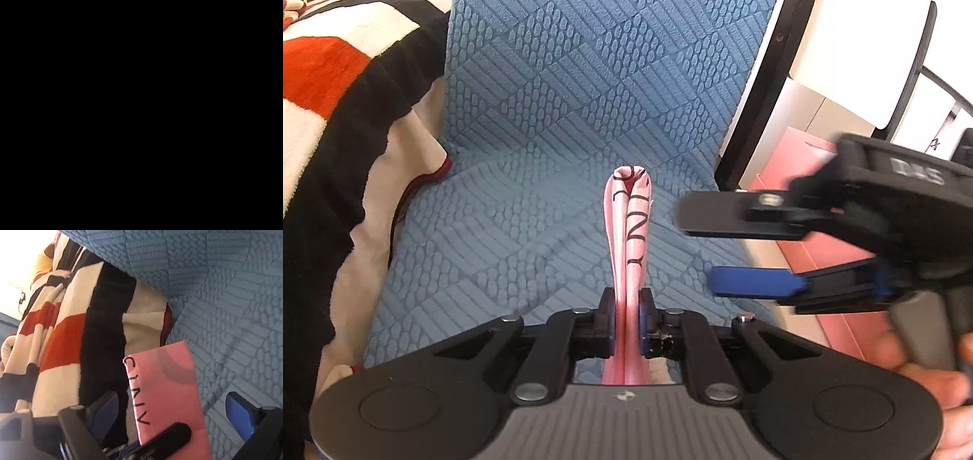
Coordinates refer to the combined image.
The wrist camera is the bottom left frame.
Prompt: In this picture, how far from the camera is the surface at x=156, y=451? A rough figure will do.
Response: 140 mm

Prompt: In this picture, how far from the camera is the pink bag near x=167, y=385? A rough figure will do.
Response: 165 mm

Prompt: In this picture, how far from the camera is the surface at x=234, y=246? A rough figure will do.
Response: 293 mm

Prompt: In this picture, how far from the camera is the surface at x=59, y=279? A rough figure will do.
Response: 678 mm

